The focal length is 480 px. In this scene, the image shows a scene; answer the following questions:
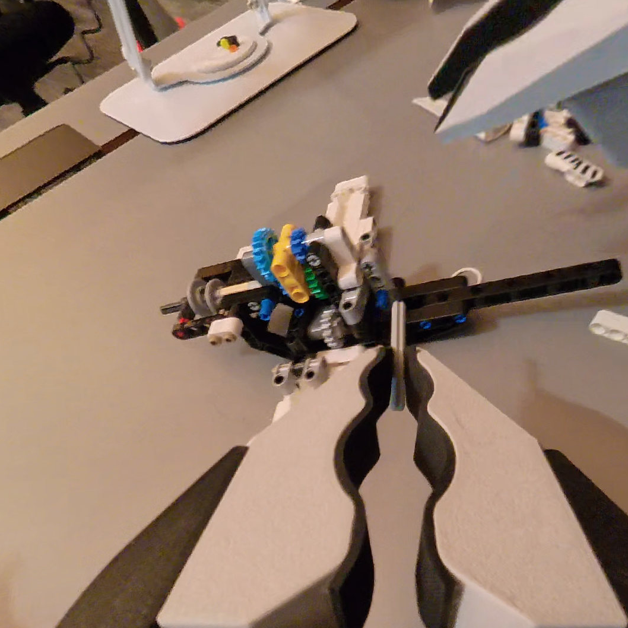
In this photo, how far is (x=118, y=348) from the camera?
301 mm

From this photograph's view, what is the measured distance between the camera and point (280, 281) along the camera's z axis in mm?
210

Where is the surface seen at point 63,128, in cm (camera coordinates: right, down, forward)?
(-22.9, -16.5, 55.5)

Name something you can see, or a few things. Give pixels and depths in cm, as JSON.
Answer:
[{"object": "thin grey axle", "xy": [397, 349], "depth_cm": 14.2}, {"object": "brick model", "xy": [322, 294], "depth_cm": 21.2}]

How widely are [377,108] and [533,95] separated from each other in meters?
0.258

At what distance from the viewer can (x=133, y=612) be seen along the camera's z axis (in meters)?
0.064

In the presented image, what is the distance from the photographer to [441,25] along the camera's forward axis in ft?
1.497

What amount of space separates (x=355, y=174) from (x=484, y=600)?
1.034ft

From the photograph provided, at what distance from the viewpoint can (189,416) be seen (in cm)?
24.6

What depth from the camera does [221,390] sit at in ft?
0.823

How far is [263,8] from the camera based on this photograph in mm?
554

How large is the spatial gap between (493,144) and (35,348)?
1.022 feet

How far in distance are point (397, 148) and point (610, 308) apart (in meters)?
0.196

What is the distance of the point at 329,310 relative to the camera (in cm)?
22.1

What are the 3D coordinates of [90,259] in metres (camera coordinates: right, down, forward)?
(-0.147, -0.030, 0.376)
